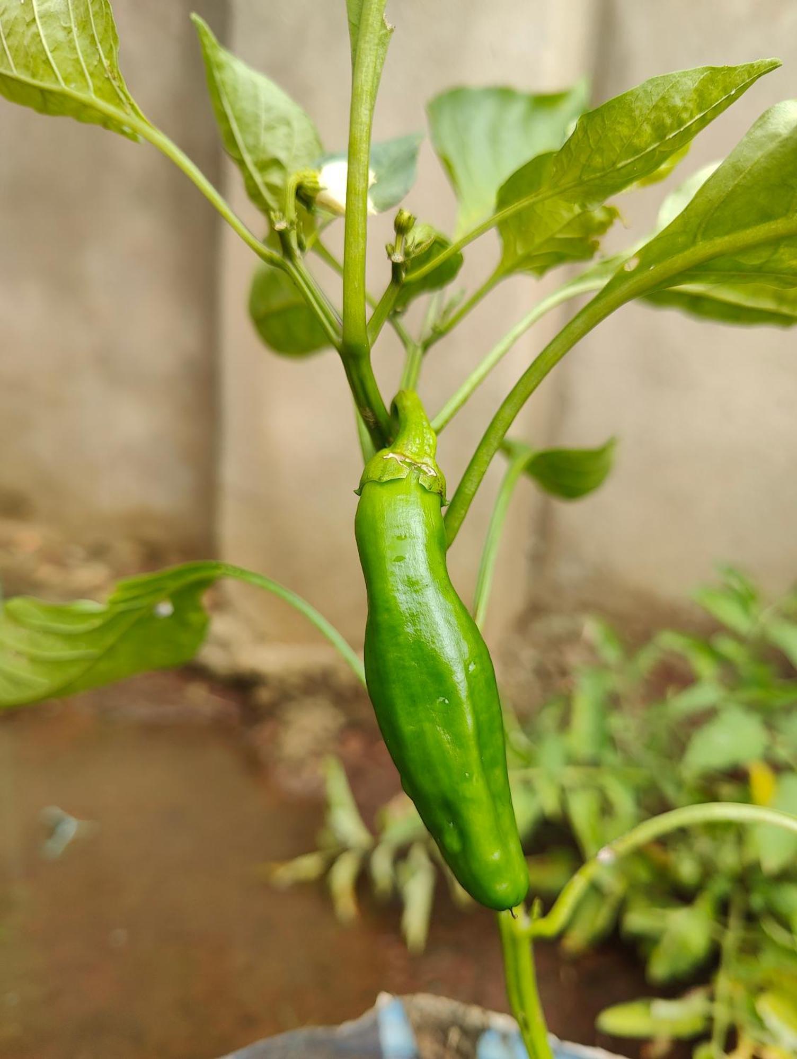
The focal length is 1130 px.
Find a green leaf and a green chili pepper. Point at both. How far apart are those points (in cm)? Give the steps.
Green leaf: pixel (612, 153), depth ≈ 23.8 cm
Green chili pepper: pixel (435, 666), depth ≈ 21.1 cm
Difference across the image ≈ 11.1 cm
Depth difference = 23.8 - 21.1 = 2.7 cm
Total distance = √(difference across the image² + depth difference²) = √(11.1² + 2.7²) = 11.4 cm
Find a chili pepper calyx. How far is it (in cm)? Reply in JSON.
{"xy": [408, 449], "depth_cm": 21.8}
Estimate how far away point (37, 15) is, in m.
0.242
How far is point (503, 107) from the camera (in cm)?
33.0
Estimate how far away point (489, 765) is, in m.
0.221
